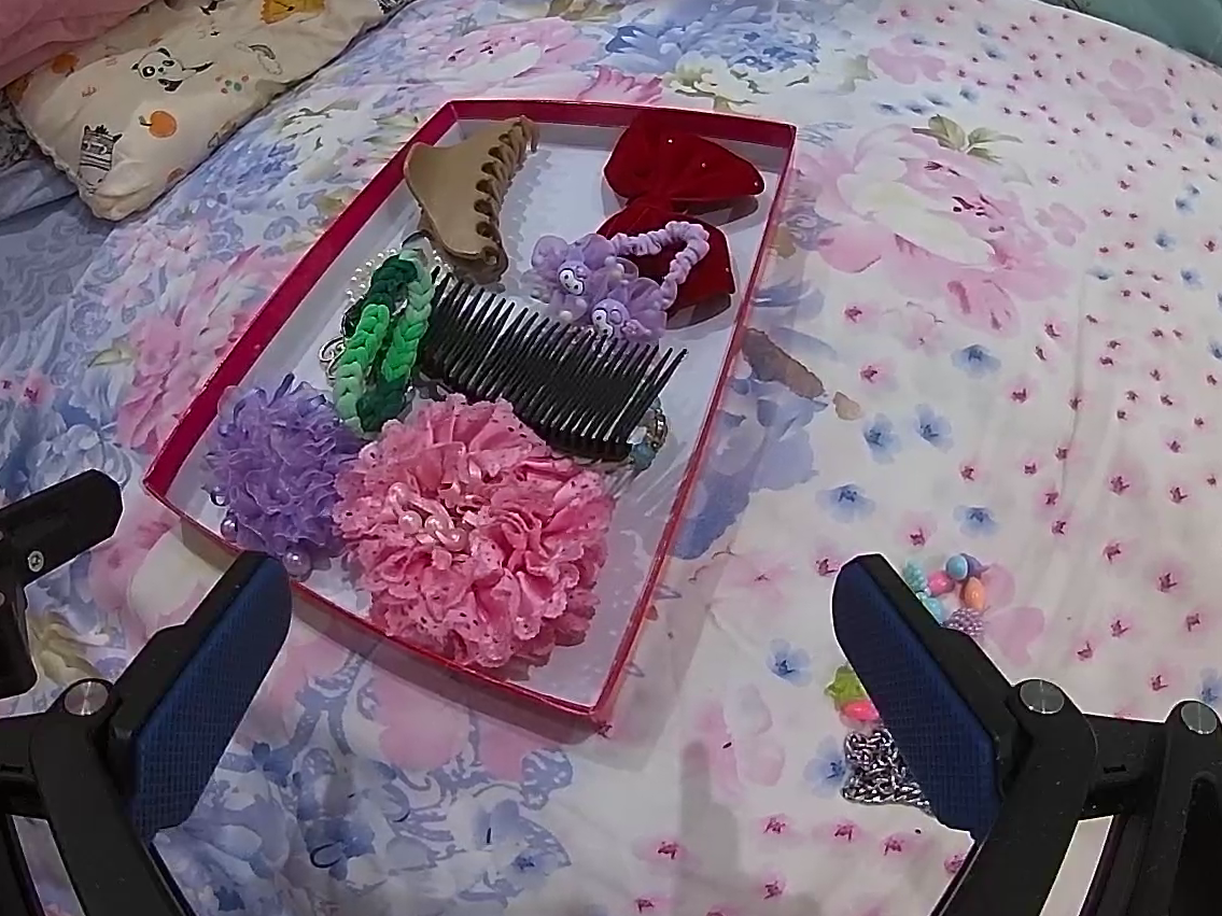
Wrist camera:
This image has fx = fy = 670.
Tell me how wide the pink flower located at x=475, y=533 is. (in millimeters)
92 mm
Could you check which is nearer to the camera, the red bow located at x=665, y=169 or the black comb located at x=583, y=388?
The black comb
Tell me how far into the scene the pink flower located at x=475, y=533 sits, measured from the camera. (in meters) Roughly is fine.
0.20 m
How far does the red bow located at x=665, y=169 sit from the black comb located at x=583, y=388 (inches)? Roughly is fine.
6 in
